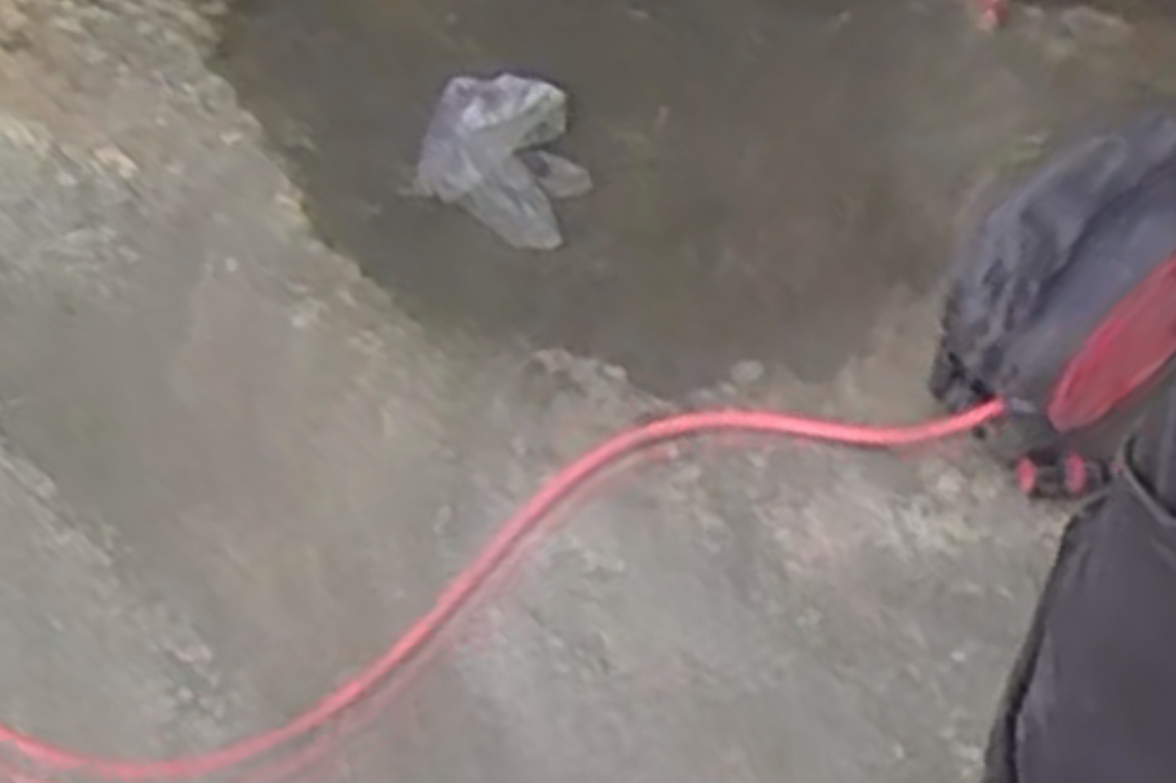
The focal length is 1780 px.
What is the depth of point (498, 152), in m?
1.492
